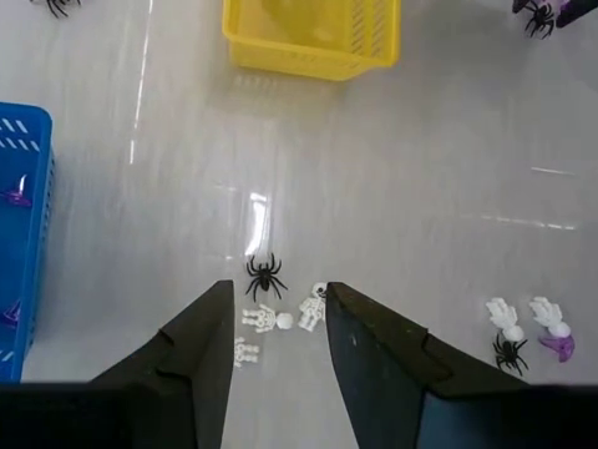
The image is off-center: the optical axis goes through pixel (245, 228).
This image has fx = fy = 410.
Operator: Report the 3D vector pointing from the gripper's fingertips to the small purple trinket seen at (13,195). Axes: x right, y up, z backward. Units: centimeters.
Robot: (-16.0, 4.1, -15.0)
Operator: What are the components, in centimeters, of the vector that starts at the fingertips and ends at the black spider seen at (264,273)? Use camera axes x right, y up, z backward.
Robot: (0.4, -1.3, -17.6)
